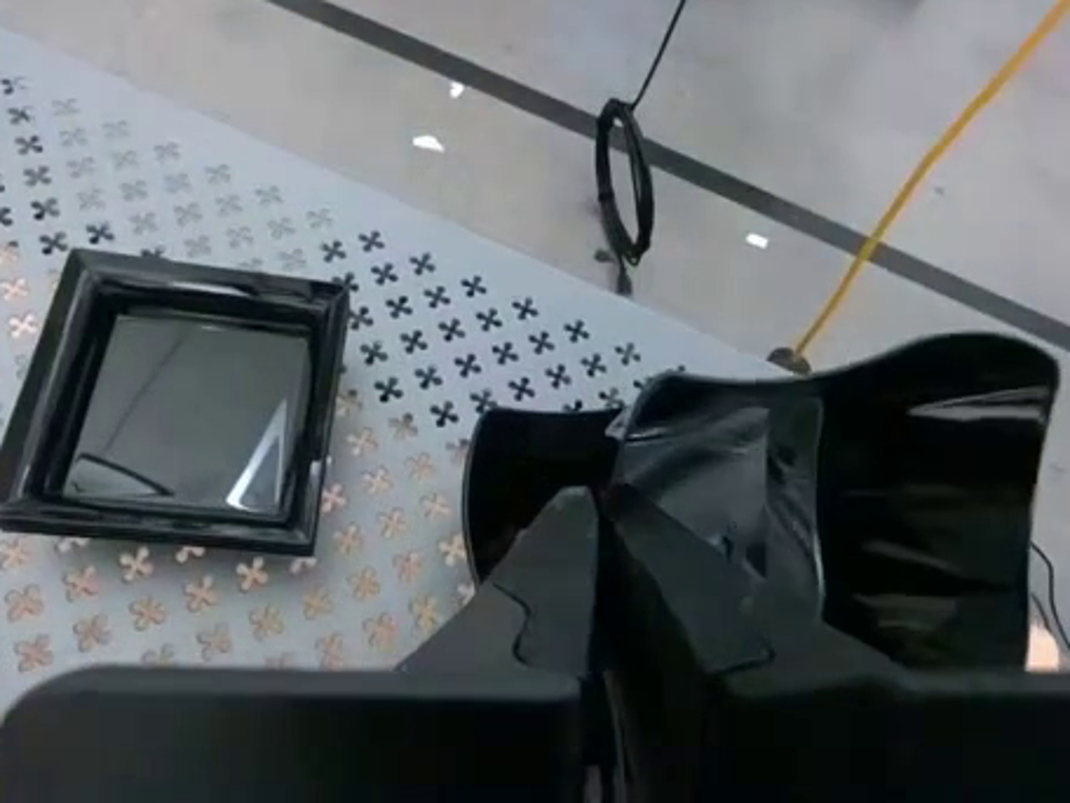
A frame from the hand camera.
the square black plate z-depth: 165 mm
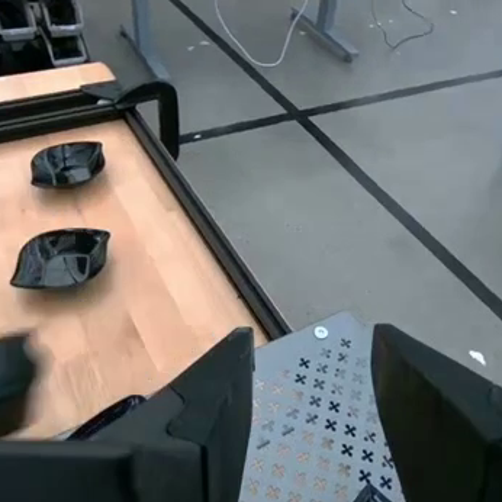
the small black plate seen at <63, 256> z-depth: 494 mm
